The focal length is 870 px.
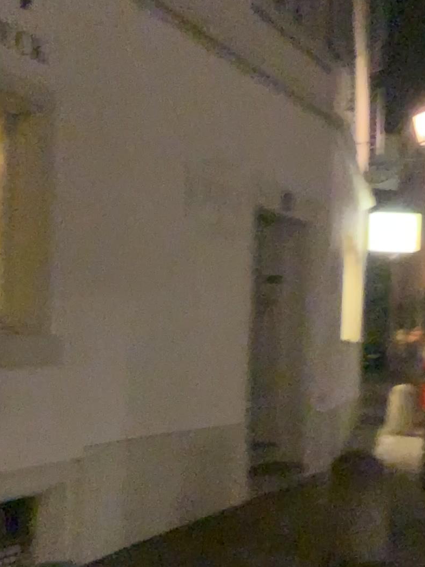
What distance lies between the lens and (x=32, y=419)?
471cm

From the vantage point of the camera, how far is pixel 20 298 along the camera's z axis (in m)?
4.74

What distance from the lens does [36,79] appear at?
4.67 m

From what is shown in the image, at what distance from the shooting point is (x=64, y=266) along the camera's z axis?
489 cm
